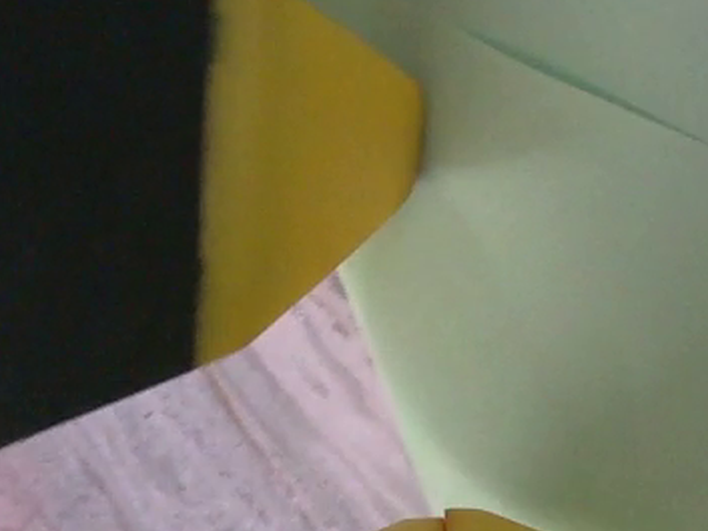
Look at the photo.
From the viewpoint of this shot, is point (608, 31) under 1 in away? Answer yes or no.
No
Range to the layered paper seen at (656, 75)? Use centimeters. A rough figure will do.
8 cm
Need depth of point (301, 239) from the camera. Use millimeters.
77 mm
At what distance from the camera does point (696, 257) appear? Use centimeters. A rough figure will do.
8 cm
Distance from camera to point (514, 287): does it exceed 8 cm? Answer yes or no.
Yes
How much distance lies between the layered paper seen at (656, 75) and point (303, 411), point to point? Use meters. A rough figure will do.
0.08 m
